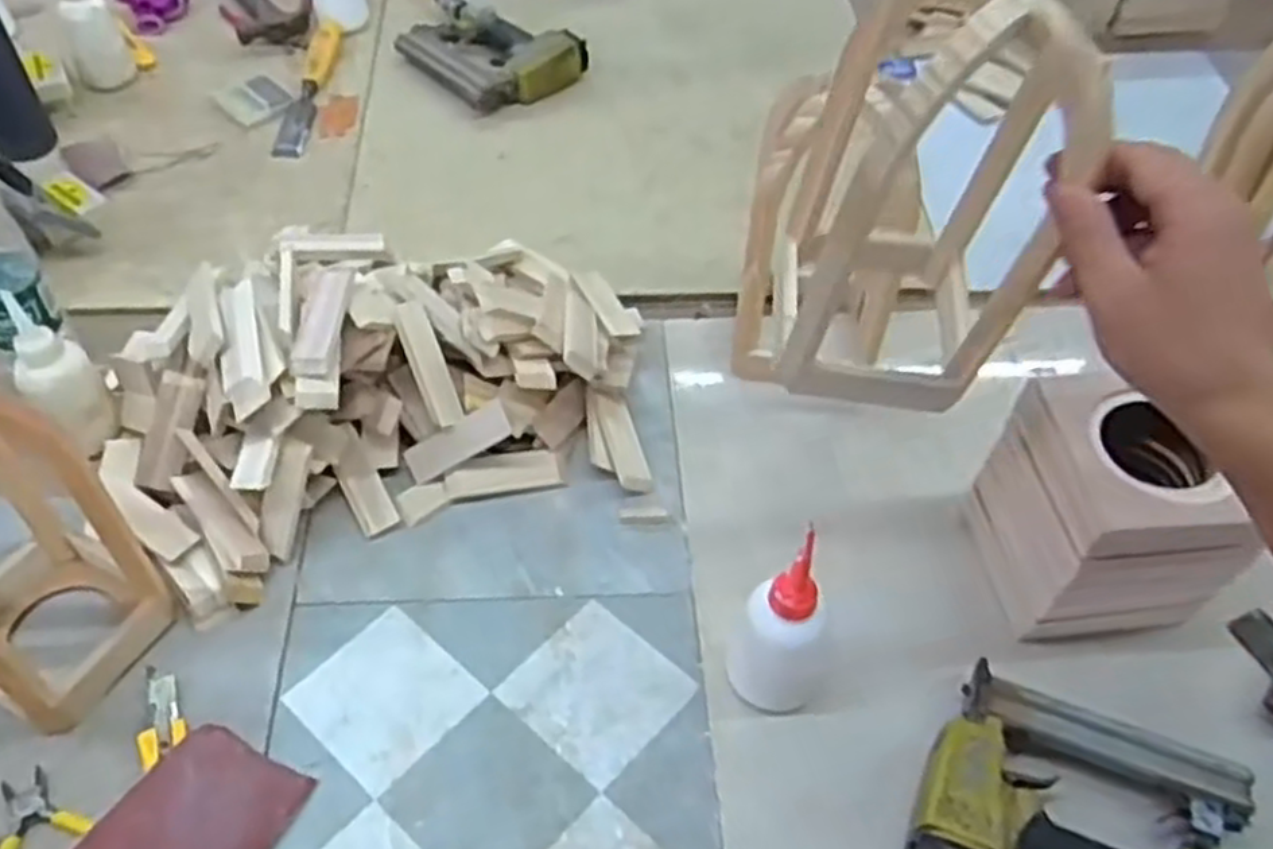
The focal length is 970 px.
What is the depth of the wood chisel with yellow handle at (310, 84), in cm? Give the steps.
Opposite edges: (332, 24), (286, 159)
Real size: about 16.6 cm
Apparent size = sqrt((332 - 286)^2 + (159 - 24)^2) = 143 px
Distance = focal length * real size / apparent size = 970 * 16.6 / 143 = 112.6 cm
